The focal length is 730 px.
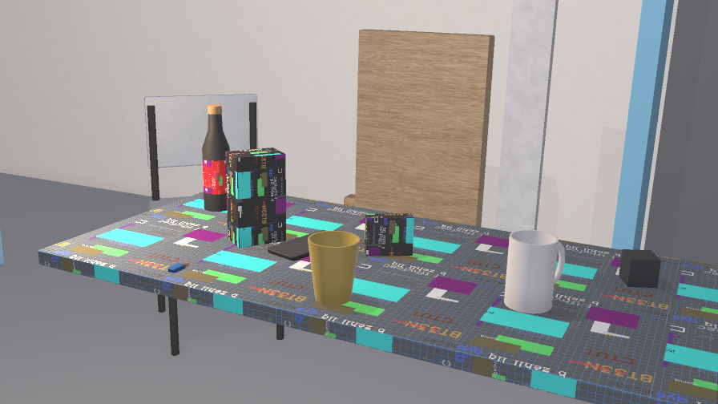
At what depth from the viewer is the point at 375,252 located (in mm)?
1368

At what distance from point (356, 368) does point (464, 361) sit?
5.057 ft

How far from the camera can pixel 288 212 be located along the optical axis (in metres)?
1.631

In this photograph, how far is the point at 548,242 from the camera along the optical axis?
116.6 centimetres

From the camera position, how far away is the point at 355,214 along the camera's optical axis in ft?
5.334

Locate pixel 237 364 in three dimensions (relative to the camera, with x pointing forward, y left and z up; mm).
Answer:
(2514, 417, -557)

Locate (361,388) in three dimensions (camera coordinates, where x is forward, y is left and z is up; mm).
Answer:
(2381, -9, -606)

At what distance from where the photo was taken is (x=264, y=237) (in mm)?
1415

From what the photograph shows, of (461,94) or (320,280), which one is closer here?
(320,280)

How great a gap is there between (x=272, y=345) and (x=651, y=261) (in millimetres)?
1685

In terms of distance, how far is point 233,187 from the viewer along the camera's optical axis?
1.382 metres

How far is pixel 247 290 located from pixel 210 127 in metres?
0.511

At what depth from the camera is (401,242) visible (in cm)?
136.7

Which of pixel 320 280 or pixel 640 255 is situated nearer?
pixel 320 280

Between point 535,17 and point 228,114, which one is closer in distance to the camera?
point 535,17

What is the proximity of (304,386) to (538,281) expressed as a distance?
142.0cm

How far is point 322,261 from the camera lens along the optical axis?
112.4 cm
